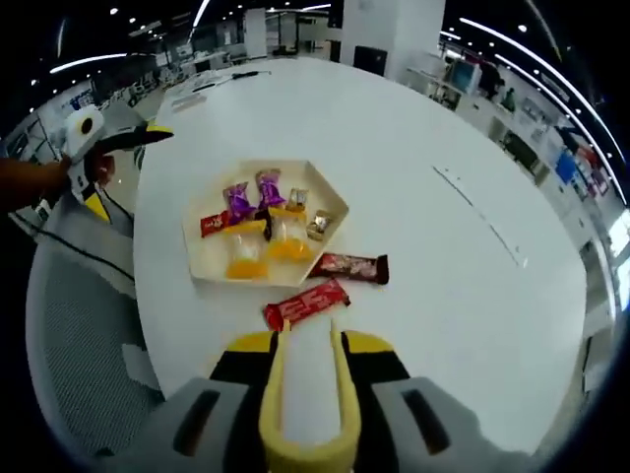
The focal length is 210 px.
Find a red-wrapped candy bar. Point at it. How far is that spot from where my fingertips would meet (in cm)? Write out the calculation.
Where the fingertips would meet: pixel (327, 325), depth ≈ 12.8 cm
Red-wrapped candy bar: pixel (306, 304), depth ≈ 20.3 cm
Ahead = object depth - fingertip depth = 20.3 - 12.8 = 7.5 cm
Right of the fingertips ≈ -1.5 cm
Down from the fingertips ≈ 0.8 cm
Straight-line distance = √(ahead² + right² + down²) = √(7.5² + (-1.5)² + 0.8²) = 7.7 cm
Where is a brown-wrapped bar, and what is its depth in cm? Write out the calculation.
Pixel: (351, 266)
Edges: (313, 267), (388, 270)
Apparent span = √((388 - 313)² + (270 - 267)²) = 75 px
Physical span ≈ 8.5 cm
Distance = focal length · physical span / apparent span = 210 · 8.5 / 75 = 23.8 cm
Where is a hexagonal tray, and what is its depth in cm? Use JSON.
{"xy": [335, 202], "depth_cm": 26.0}
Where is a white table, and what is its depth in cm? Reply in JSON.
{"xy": [443, 118], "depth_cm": 56.4}
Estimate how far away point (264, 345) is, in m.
0.085
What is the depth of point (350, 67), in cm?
96.8
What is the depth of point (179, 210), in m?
0.283
